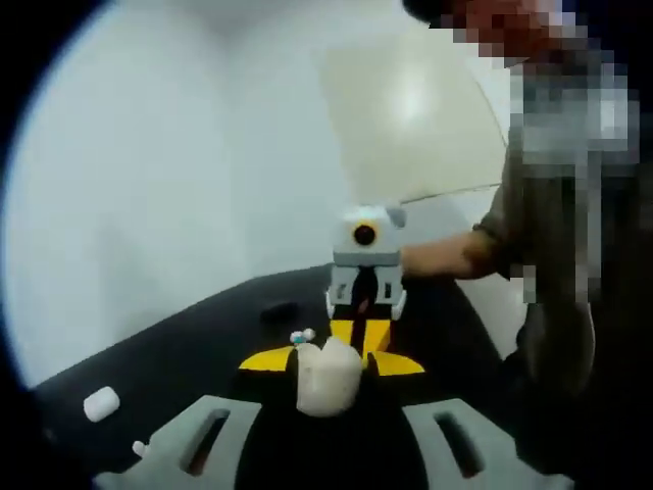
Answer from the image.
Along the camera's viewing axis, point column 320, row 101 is 650 mm out.
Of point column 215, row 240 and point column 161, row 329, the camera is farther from point column 215, row 240.
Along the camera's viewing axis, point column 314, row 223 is 746 mm out.
